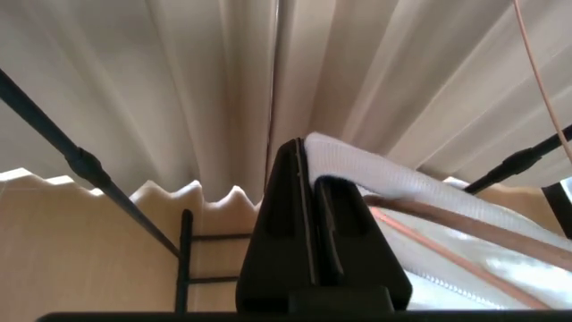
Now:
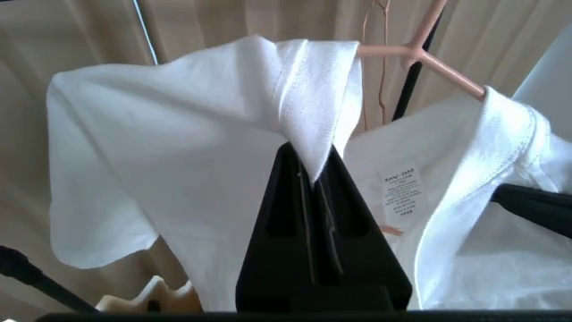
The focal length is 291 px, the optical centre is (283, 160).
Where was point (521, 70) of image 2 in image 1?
out of view
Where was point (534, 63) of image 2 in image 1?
out of view
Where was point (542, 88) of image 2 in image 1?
out of view
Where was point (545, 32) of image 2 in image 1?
out of view
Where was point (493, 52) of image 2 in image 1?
out of view
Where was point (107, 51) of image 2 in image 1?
out of view
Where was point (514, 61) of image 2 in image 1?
out of view
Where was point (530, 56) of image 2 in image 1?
out of view
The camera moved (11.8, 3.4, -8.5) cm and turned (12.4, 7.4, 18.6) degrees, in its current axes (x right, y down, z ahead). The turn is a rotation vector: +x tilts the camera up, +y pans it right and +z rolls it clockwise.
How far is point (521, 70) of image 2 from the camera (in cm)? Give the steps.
In image 1: out of view, so can't triangulate
Depth ≈ 89.1 cm
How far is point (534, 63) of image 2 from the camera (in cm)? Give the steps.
In image 1: out of view, so can't triangulate
Depth ≈ 88.9 cm
